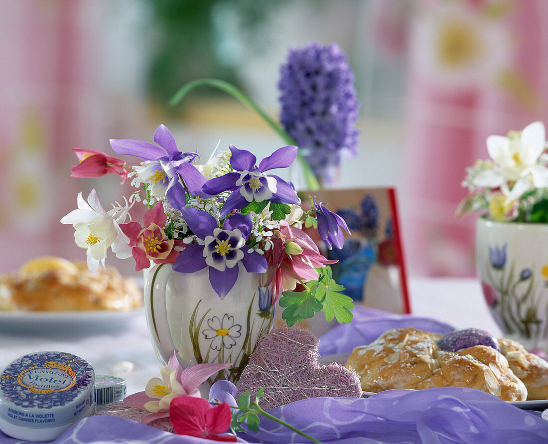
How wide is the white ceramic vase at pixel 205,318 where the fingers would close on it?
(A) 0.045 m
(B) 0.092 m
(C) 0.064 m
(B)
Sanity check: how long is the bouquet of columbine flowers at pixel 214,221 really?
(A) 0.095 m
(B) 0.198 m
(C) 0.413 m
(B)
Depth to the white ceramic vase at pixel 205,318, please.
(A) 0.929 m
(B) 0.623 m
(B)
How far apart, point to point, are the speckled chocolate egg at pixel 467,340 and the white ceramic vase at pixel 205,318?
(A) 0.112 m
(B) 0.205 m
(B)
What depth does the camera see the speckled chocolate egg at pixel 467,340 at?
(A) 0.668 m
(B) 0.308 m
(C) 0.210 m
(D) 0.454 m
(A)
